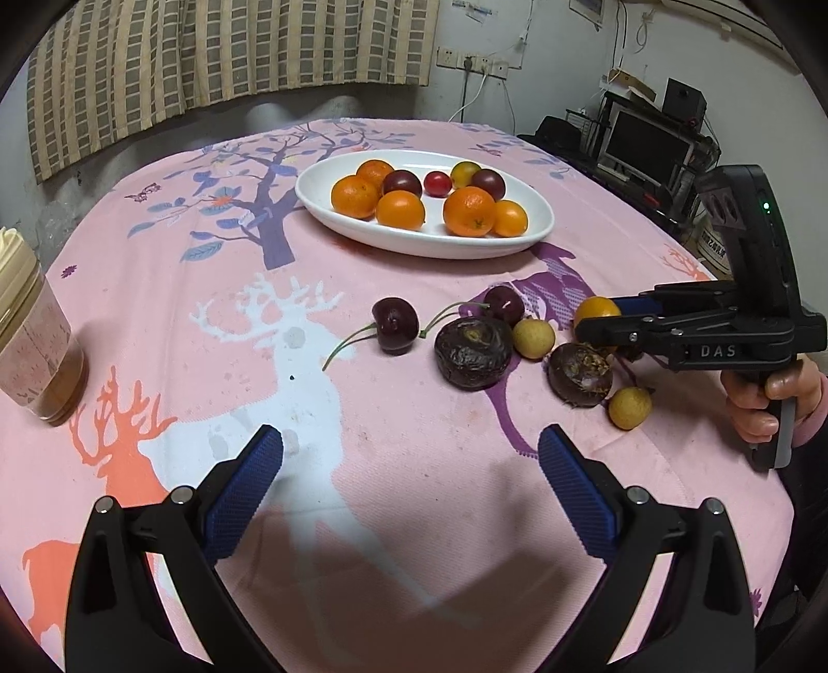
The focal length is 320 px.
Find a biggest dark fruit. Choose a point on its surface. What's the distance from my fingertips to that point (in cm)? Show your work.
Where the fingertips would meet: pixel (408, 423), depth ≈ 13.1 cm
Biggest dark fruit: pixel (472, 349), depth ≈ 16.0 cm
Ahead = object depth − fingertip depth = 16.0 − 13.1 = 2.9 cm
Right of the fingertips ≈ 3.2 cm
Down from the fingertips ≈ -3.1 cm
Straight-line distance = √(ahead² + right² + down²) = √(2.9² + 3.2² + (-3.1)²) = 5.3 cm
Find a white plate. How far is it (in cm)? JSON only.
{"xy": [432, 242], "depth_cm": 20.1}
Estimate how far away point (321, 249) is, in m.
0.236
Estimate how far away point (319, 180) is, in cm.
29.2
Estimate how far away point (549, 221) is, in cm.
26.1
